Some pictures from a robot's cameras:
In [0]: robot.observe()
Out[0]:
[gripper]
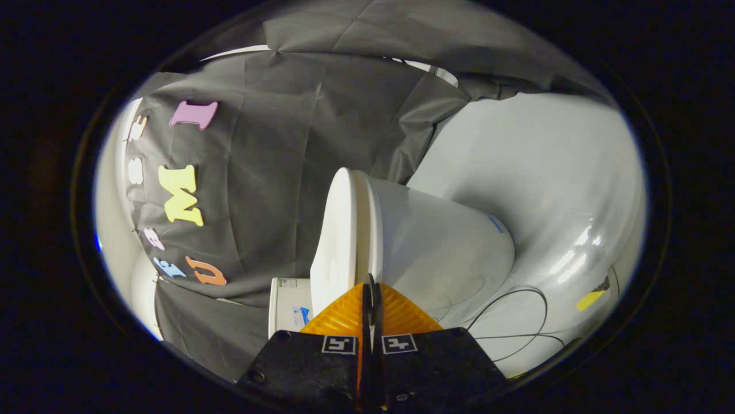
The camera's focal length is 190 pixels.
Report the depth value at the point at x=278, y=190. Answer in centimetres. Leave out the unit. 87.7
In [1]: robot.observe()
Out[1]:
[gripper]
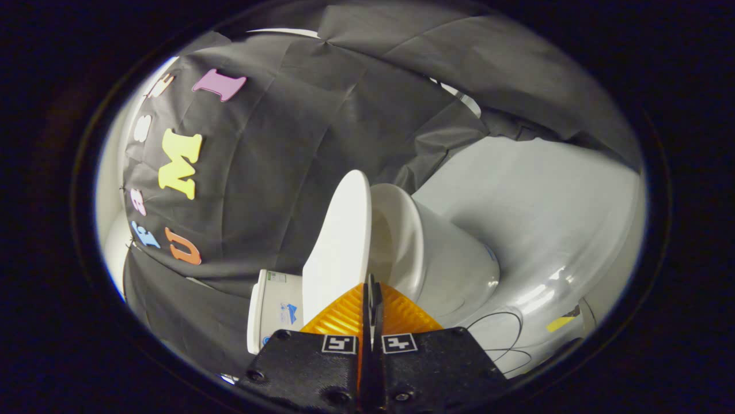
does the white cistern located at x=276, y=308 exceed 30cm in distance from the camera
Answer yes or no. yes
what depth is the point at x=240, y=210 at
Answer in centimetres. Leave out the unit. 84.3
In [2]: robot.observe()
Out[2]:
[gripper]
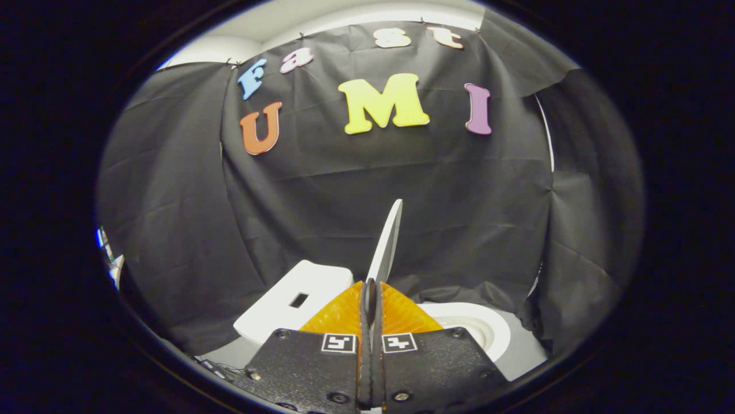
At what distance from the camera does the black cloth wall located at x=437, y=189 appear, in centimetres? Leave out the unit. 85.8
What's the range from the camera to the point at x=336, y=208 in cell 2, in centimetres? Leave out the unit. 98.9
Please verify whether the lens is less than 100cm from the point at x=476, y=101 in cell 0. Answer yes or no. yes
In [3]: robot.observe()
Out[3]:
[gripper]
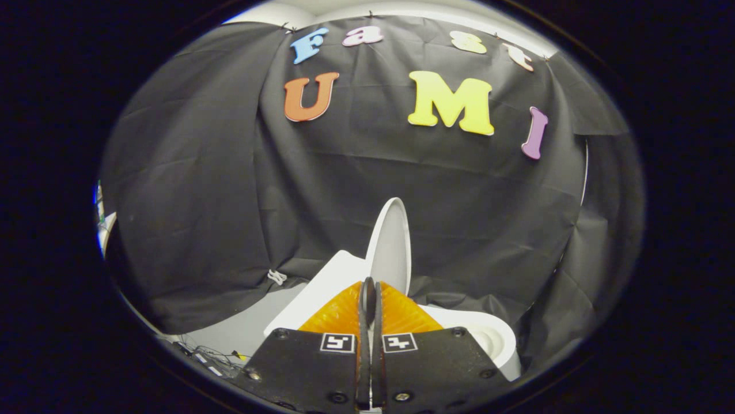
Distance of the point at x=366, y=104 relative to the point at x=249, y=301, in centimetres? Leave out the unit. 145.3
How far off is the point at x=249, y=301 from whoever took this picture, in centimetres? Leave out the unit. 83.9
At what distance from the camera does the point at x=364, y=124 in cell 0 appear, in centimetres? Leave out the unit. 80.7
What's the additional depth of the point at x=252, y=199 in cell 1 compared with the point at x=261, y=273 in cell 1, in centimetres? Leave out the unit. 34.1
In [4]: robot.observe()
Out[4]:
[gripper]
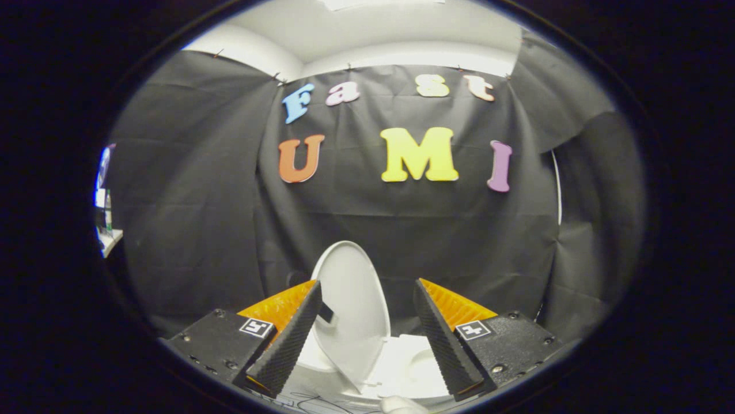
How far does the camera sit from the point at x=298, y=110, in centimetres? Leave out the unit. 108.4
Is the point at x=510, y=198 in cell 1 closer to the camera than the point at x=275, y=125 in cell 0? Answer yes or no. yes
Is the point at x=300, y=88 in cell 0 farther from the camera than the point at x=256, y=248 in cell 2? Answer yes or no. no
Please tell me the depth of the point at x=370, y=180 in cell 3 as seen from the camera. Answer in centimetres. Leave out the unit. 91.3
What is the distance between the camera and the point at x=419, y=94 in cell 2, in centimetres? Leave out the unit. 69.3
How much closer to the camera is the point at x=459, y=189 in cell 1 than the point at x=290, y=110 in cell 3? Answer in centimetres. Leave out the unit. 13.2
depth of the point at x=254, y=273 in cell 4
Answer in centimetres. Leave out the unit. 103.7
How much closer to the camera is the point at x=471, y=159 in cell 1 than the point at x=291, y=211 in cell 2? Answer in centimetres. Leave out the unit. 32.4
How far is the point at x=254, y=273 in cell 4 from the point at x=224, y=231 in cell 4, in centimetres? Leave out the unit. 40.4
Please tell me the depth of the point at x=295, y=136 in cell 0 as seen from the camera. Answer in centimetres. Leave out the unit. 77.6
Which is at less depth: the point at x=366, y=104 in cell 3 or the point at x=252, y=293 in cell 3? point at x=366, y=104 in cell 3
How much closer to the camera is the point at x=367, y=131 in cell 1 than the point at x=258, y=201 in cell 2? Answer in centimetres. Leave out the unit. 22.7
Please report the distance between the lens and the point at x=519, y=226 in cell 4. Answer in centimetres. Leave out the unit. 74.7
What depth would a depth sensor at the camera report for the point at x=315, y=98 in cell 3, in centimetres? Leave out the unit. 80.9
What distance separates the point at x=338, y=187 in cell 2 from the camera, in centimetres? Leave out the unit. 94.3
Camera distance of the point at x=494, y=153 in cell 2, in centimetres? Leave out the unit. 71.8
